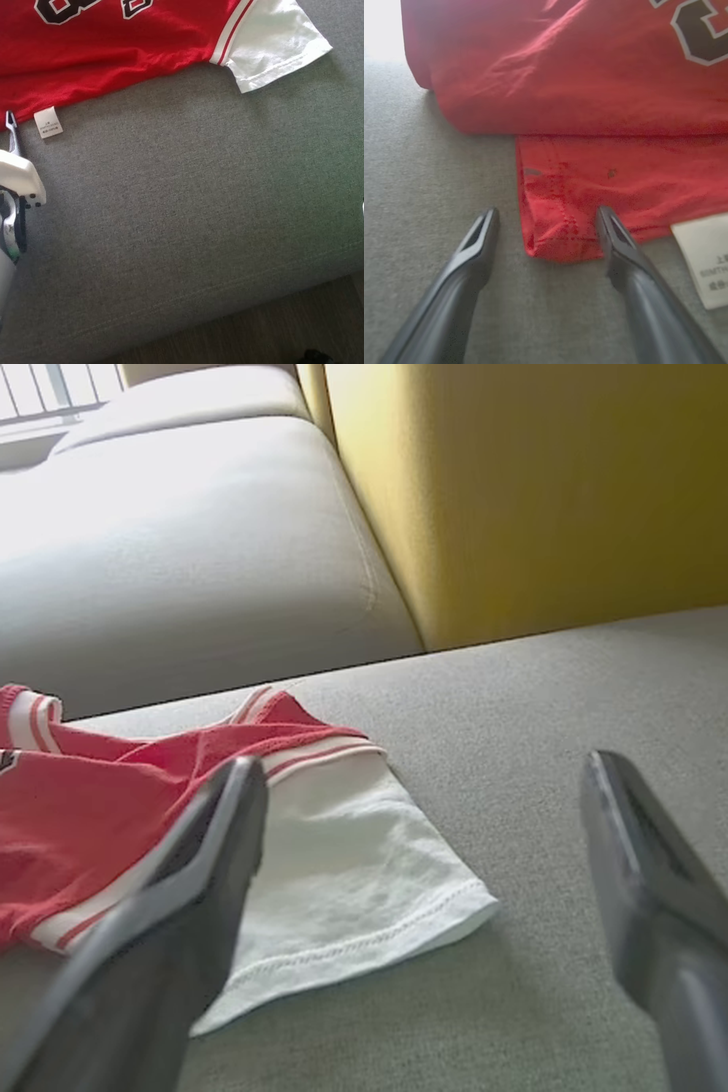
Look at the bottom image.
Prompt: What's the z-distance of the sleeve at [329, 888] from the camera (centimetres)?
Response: 29.2 cm

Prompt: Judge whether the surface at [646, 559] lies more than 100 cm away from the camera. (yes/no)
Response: no

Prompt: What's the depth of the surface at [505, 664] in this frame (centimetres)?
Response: 44.0 cm

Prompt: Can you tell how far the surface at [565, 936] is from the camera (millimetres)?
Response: 259 mm

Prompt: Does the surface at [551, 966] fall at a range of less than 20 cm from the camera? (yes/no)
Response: no

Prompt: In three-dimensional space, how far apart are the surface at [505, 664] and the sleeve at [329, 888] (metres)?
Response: 0.198 m

